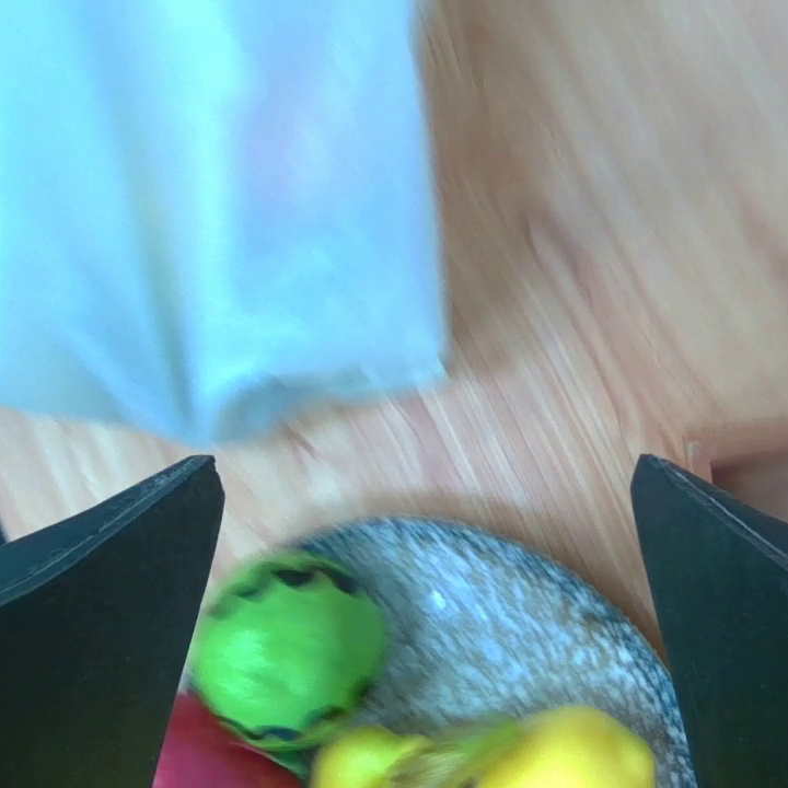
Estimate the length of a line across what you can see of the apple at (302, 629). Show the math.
Actual span ≈ 8.2 cm
Edge pixels: (229, 732), (345, 570)
Span in the image = √((345 − 229)² + (732 − 570)²) = 199 px
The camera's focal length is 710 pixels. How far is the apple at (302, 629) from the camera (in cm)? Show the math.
Depth = focal length × actual span ÷ span in the image = 710 × 8.2 ÷ 199 = 29.3 cm
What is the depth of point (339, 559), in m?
0.350
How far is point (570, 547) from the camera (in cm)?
34.0
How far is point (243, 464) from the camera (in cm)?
38.6
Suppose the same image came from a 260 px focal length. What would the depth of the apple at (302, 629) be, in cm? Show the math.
Depth = focal length × actual span ÷ span in the image = 260 × 8.2 ÷ 199 = 10.7 cm
